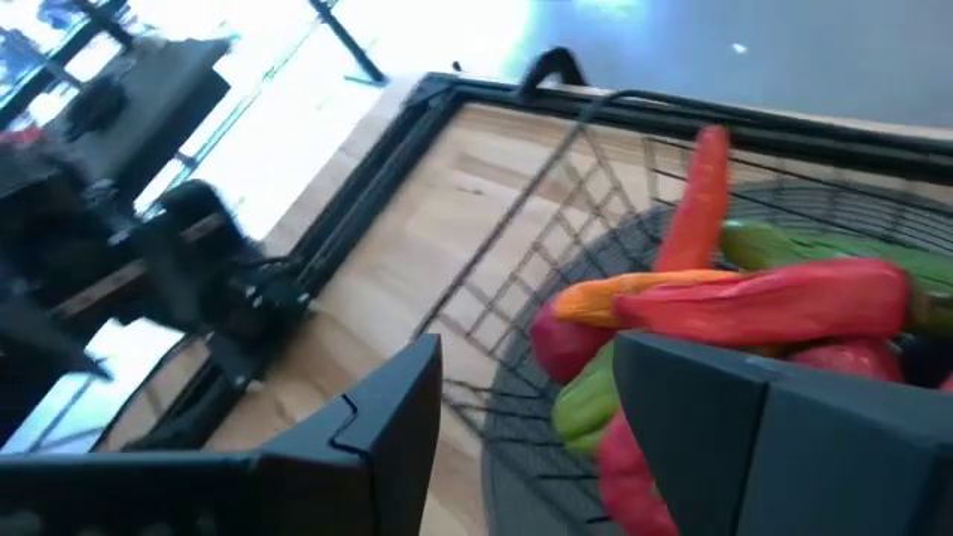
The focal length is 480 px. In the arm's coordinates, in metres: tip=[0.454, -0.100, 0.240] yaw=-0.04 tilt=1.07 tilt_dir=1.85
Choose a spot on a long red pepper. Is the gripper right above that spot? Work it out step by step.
Long red pepper: at (825, 298)
Where the gripper would land: (711, 511)
Offset right in the image ≈ 0.081 m
Offset up in the image ≈ 0.063 m
Image right, in the arm's axes = (cos(yaw), sin(yaw)) = (cos(-0.04), sin(-0.04)) = (0.999, -0.040)
Image up, in the arm's axes = (-sin(yaw), cos(yaw)) = (0.040, 0.999)
Move = offset right · image right + offset up · image up = 0.081 · (0.999, -0.040) + 0.063 · (0.040, 0.999) = (0.083, 0.060) m
Target = tip + move = (0.454, -0.100) + (0.083, 0.060) = (0.537, -0.040) m
Distance to move = √(0.083² + 0.060²) = 0.102 m
Lined up (within 0.02 m)? 0.102 ≥ 0.02, so no
